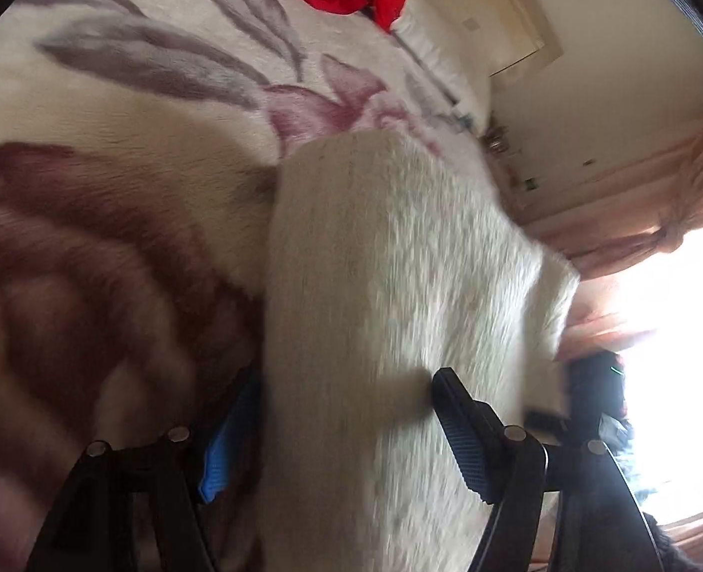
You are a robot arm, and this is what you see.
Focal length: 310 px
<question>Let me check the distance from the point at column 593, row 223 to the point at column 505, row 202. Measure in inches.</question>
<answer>17.2 in</answer>
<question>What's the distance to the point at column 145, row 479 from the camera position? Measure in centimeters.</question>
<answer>5.7 cm</answer>
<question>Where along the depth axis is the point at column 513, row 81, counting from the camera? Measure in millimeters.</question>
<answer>868 mm</answer>
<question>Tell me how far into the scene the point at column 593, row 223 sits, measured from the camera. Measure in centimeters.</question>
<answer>100.6 cm</answer>
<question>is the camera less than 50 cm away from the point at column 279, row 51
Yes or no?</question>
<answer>Yes</answer>
